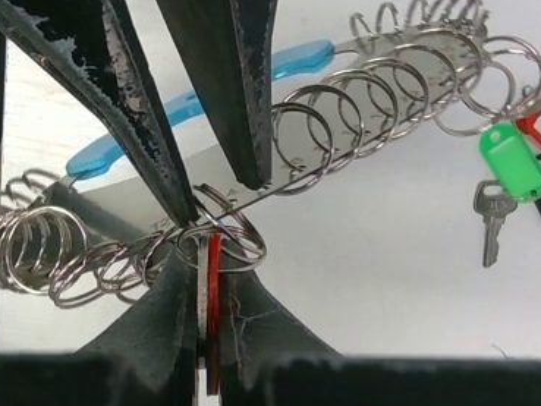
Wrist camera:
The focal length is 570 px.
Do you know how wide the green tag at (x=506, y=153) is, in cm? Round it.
2 centimeters
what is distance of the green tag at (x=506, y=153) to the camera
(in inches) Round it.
12 inches
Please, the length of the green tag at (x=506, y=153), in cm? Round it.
5 centimeters
